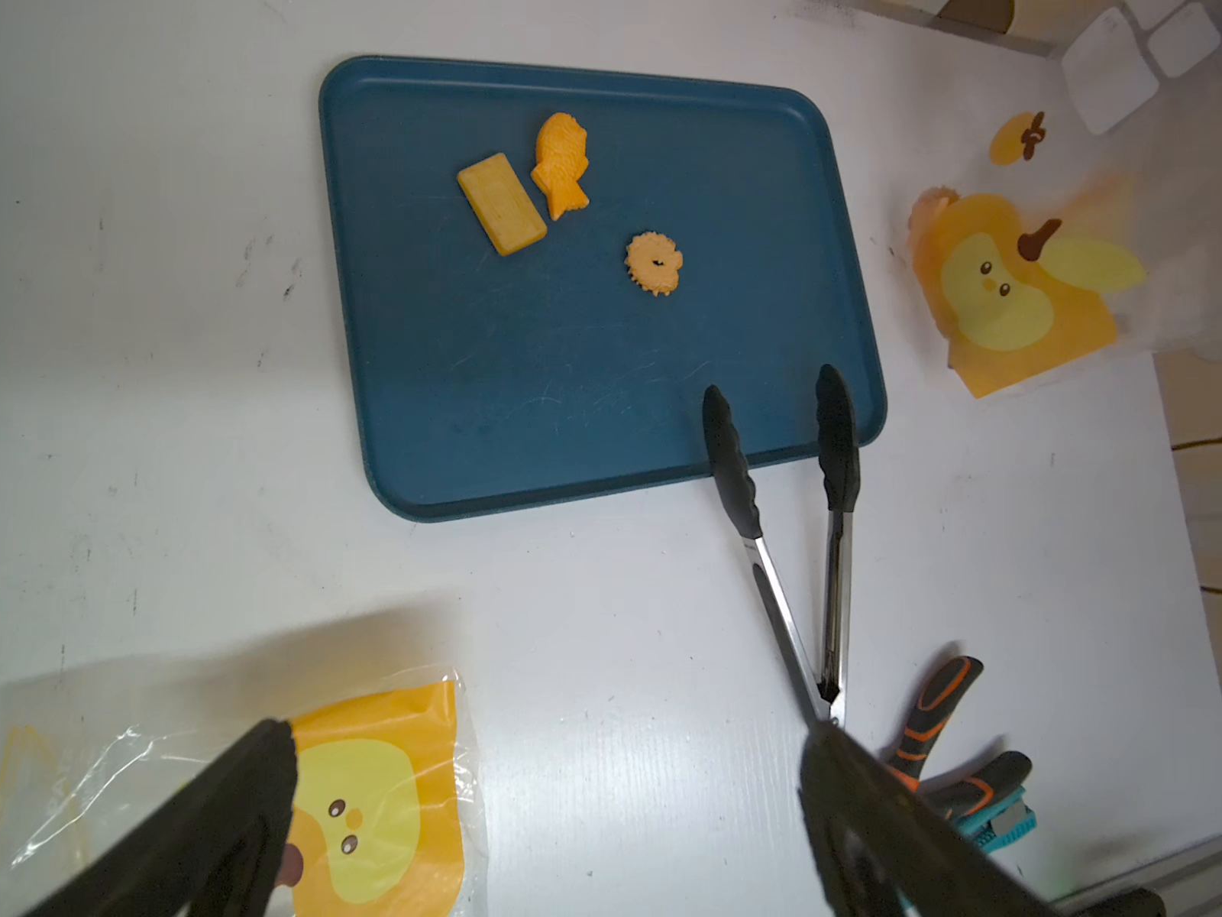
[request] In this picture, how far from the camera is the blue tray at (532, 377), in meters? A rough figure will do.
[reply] Approx. 0.32 m
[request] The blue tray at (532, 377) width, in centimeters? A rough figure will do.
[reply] Approx. 27 cm
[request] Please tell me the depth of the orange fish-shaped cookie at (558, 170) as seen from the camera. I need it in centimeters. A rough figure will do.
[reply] Approx. 33 cm
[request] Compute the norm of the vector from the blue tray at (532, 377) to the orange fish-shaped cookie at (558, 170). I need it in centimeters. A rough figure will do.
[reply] Approx. 13 cm
